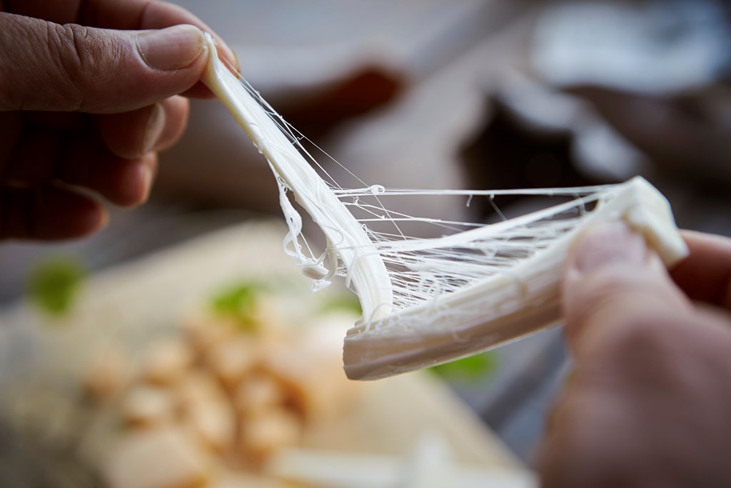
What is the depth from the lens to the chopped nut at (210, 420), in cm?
39.5
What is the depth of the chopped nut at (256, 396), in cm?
41.3
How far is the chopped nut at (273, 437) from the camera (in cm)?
38.9
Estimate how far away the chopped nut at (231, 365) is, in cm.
43.2
